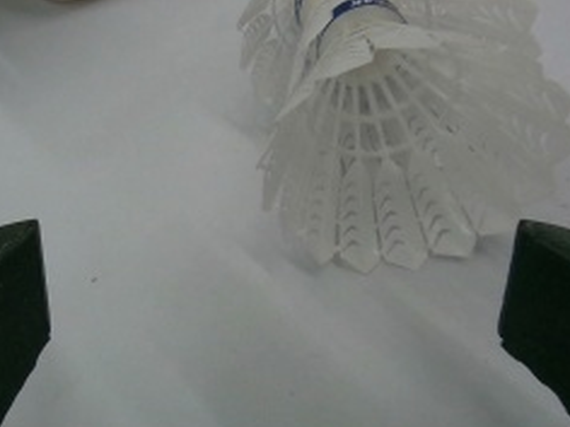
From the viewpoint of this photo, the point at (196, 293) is 13.8 centimeters away.
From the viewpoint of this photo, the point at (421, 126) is 16.4 centimeters away.
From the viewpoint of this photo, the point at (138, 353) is 12.9 centimeters away.
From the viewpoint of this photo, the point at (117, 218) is 15.4 centimeters away.
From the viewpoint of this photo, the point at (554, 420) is 11.5 centimeters away.
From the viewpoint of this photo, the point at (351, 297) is 13.4 centimeters away.
